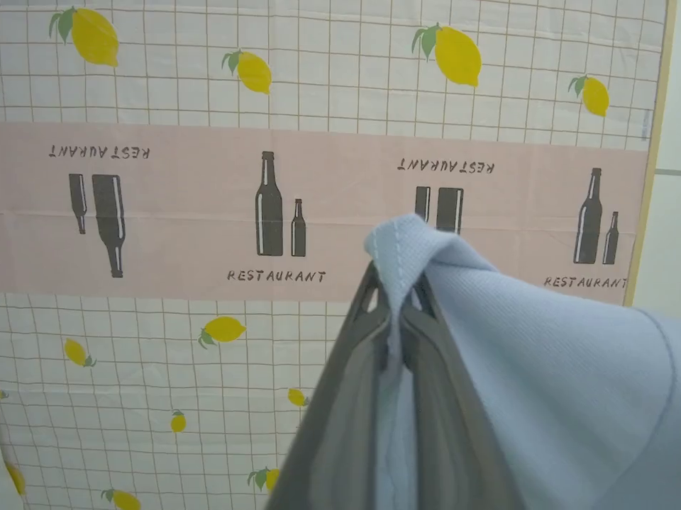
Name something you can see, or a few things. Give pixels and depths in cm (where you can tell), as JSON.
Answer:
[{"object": "lemon-print screen", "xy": [211, 212], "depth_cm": 58.3}, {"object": "garment", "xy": [565, 382]}]

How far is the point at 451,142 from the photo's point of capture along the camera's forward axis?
54.1cm

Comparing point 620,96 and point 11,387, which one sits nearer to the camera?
point 620,96

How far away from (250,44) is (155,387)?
23.57 inches

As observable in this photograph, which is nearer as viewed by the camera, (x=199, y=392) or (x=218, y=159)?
(x=218, y=159)

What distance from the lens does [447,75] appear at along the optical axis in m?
0.52

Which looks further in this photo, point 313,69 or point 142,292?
point 142,292

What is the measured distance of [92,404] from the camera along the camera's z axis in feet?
2.22

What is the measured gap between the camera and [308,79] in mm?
528

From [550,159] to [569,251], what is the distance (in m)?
0.17

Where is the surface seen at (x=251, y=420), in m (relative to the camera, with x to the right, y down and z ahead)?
(-0.162, 0.305, 0.671)

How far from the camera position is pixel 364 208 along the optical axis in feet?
1.88

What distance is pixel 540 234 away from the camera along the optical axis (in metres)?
0.57

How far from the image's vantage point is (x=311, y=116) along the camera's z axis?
541 millimetres

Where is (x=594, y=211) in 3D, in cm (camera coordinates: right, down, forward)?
(43.7, -7.5, 55.4)

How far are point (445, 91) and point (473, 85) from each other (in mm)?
45

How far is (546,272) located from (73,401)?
34.78 inches

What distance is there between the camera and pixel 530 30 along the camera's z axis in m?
0.49
